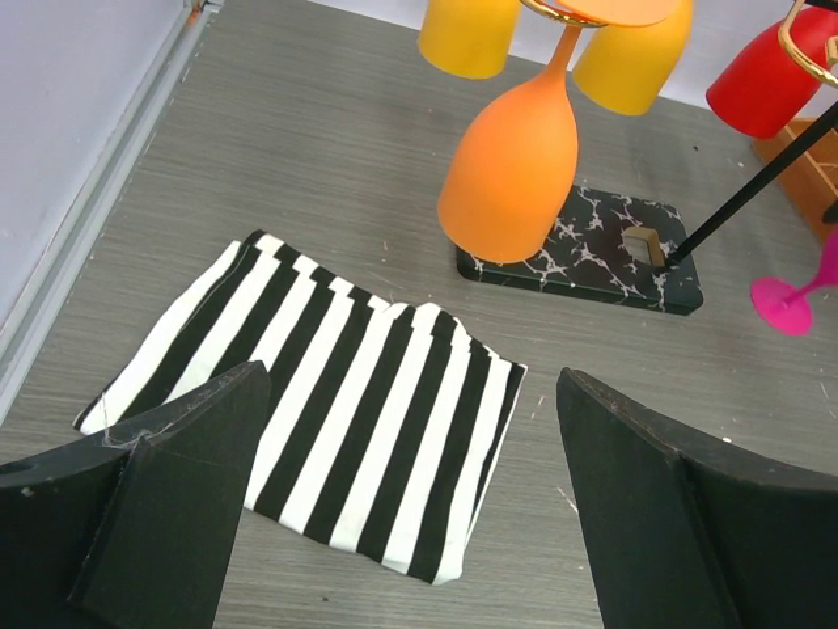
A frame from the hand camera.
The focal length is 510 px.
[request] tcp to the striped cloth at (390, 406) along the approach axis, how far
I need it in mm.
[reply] 124 mm
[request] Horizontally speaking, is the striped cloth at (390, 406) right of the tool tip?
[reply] nope
